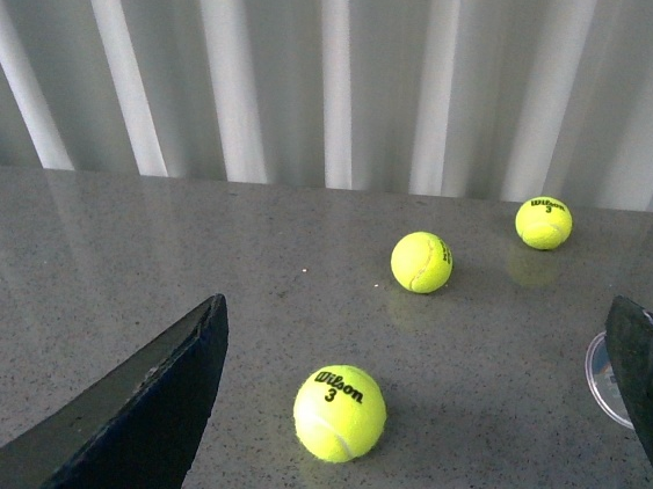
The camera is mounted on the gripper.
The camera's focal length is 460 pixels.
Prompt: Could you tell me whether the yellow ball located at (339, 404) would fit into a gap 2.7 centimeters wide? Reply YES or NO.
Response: NO.

